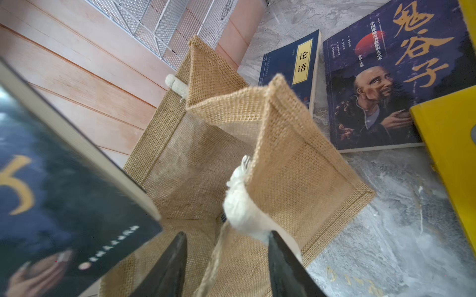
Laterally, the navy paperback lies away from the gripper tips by 13.0 cm right.
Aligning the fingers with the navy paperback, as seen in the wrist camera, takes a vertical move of 6.6 cm up.
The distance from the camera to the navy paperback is 35.8 cm.
